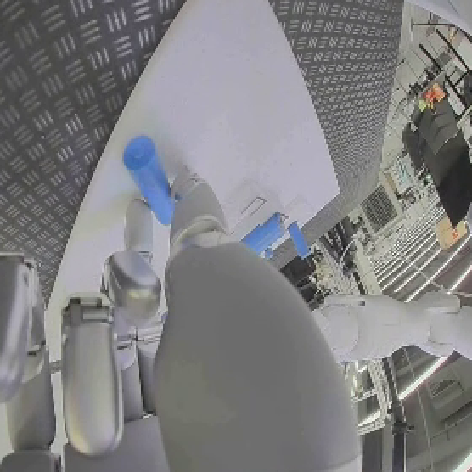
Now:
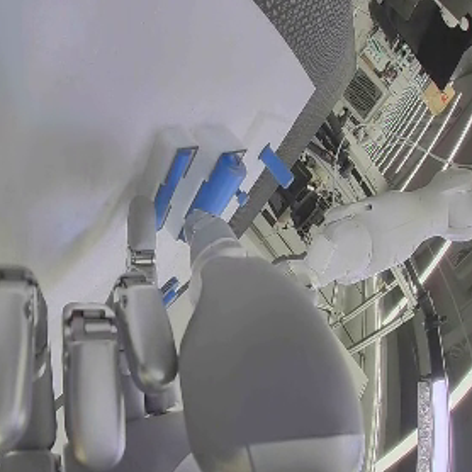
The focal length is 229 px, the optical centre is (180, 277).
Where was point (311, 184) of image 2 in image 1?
[313, 275]
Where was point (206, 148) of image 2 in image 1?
[265, 203]
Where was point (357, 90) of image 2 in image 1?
[374, 205]
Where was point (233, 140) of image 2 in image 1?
[280, 205]
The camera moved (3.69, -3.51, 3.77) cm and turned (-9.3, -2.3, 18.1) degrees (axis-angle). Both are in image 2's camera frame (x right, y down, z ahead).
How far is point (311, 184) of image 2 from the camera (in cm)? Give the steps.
Same point in image 1: (313, 275)
Lens distortion: too large to triangulate
Depth by eye ≈ 153.5 cm
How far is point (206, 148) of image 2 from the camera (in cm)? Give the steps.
Same point in image 1: (265, 203)
Lens distortion: too large to triangulate
Depth by eye ≈ 11.7 cm
